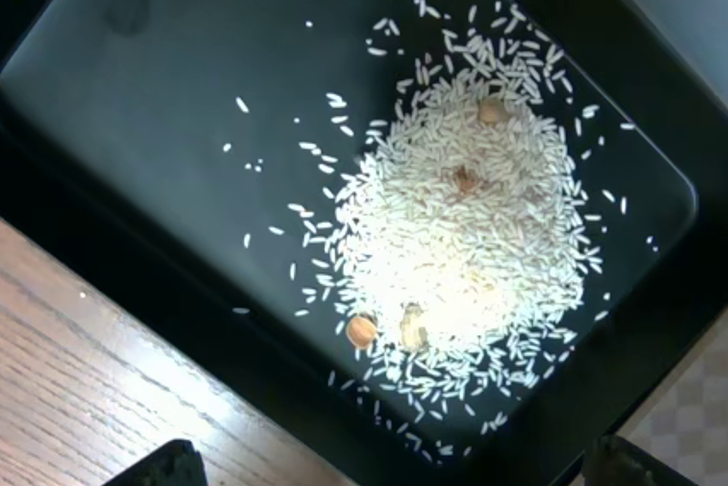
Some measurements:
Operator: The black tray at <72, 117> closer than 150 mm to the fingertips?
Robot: No
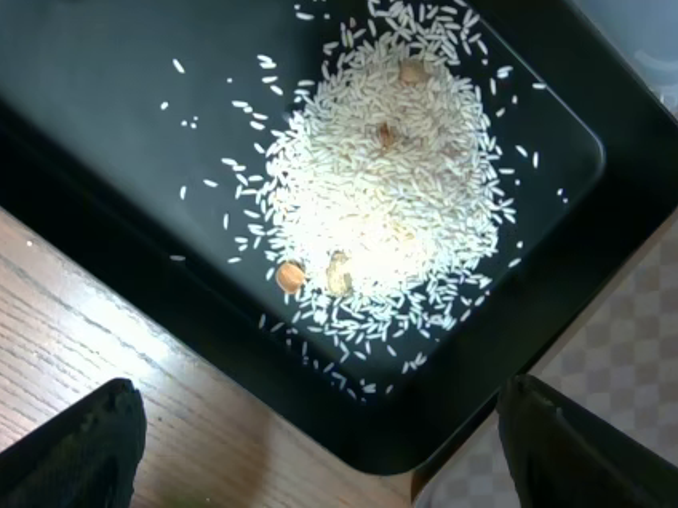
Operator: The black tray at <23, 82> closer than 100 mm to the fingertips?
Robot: No
